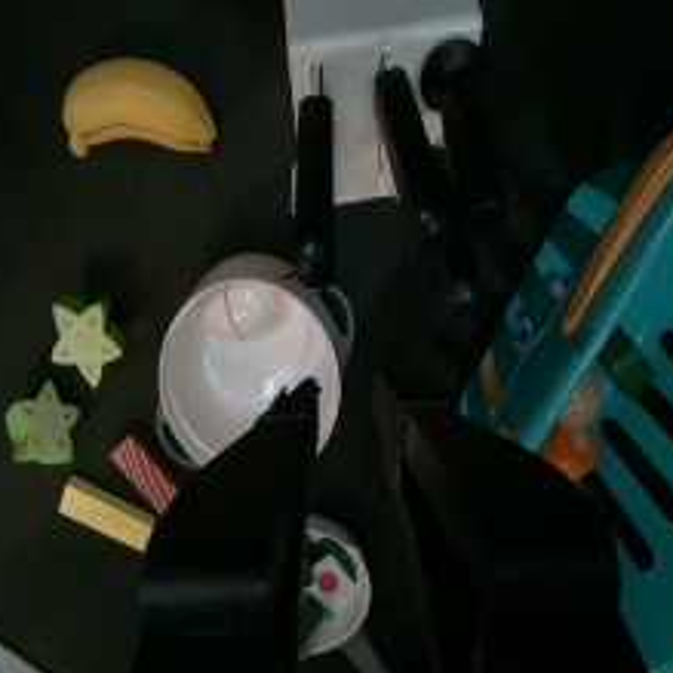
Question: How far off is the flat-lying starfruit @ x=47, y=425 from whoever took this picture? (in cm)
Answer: ~34.6 cm

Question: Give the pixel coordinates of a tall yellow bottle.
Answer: not in frame

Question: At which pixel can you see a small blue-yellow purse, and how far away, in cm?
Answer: not in frame

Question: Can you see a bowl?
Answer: yes

